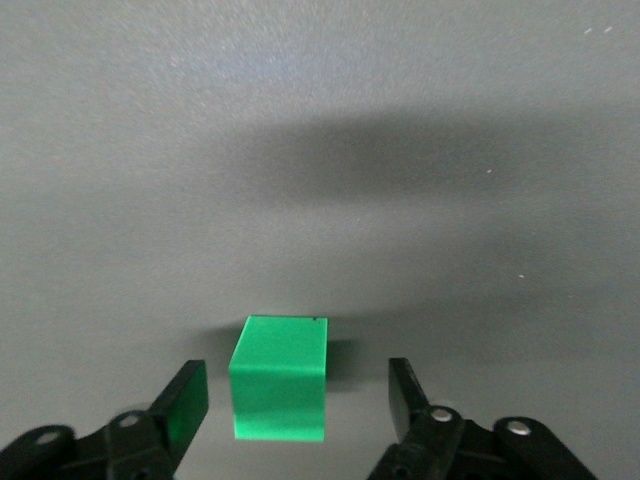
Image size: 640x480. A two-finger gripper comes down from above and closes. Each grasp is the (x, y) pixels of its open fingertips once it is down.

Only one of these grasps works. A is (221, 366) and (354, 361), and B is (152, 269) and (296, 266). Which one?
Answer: A

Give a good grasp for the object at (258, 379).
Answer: [[220, 357], [352, 363]]

